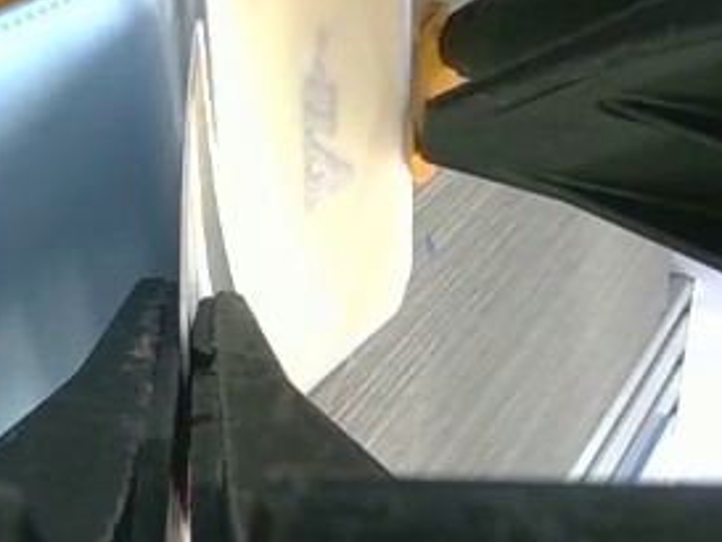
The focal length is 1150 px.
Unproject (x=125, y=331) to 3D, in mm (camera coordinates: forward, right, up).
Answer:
(122, -26, -6)

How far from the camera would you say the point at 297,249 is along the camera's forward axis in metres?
0.20

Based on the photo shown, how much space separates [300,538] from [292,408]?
0.218 feet

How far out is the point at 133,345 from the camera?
117 millimetres

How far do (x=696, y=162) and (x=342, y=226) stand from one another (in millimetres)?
63

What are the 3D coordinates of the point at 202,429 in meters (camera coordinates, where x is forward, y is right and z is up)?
(0.096, -0.014, -0.013)

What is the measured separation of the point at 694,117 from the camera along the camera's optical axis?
7.91 inches

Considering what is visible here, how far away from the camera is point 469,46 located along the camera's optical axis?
22.8 cm

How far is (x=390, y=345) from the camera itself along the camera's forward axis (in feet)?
0.90

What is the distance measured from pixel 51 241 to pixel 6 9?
31mm

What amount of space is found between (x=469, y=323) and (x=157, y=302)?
194 millimetres

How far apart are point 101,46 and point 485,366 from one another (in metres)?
0.22

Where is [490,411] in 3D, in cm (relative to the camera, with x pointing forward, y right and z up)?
(35.4, 3.7, -4.1)

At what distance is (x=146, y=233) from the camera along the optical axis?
0.16 m

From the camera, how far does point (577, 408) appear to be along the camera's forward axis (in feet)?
1.47

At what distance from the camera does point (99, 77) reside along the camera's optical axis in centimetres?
14.2

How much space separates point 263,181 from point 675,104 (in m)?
0.07

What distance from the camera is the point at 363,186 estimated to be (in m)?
0.21
